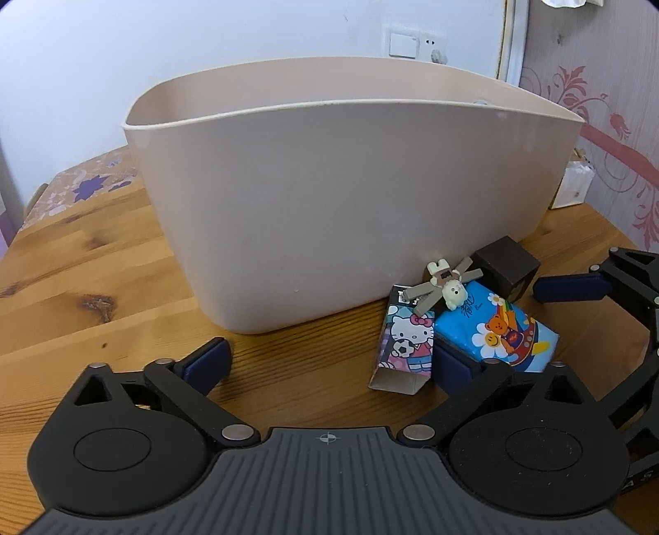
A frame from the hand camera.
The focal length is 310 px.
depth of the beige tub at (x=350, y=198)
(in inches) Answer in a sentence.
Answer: Measured from the camera, the beige tub at (x=350, y=198) is 4.2in away.
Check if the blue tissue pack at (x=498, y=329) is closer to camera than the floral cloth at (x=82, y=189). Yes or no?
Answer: yes
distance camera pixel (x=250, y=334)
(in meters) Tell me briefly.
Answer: Pixel (x=250, y=334) lies at roughly 0.157m from the camera.
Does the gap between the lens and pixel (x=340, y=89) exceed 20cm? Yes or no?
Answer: yes
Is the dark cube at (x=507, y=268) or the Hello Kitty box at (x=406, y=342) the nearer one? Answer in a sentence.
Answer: Between the dark cube at (x=507, y=268) and the Hello Kitty box at (x=406, y=342), the one closer to the camera is the Hello Kitty box.
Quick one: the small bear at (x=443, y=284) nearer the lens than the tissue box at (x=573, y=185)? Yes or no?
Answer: yes
